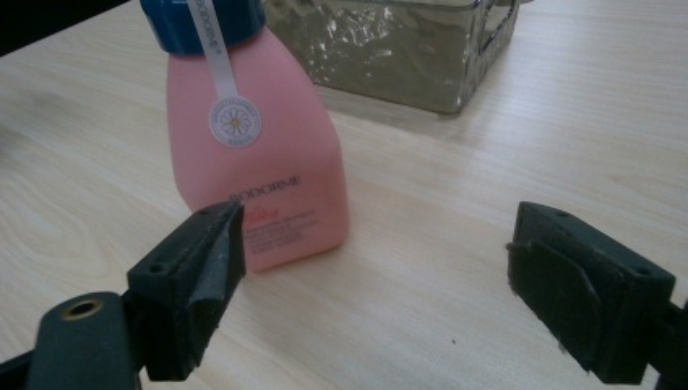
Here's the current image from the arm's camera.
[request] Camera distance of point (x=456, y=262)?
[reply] 7.0 inches
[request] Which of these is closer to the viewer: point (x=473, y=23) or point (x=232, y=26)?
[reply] point (x=232, y=26)
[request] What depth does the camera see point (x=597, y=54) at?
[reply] 11.5 inches
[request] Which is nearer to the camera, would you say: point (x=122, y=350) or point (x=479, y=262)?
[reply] point (x=122, y=350)
